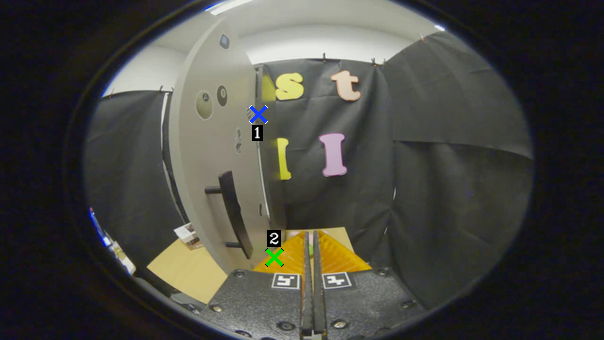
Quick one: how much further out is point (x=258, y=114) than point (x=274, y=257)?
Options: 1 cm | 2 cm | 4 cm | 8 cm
8 cm
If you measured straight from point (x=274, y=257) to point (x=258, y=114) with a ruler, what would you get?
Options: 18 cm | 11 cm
18 cm
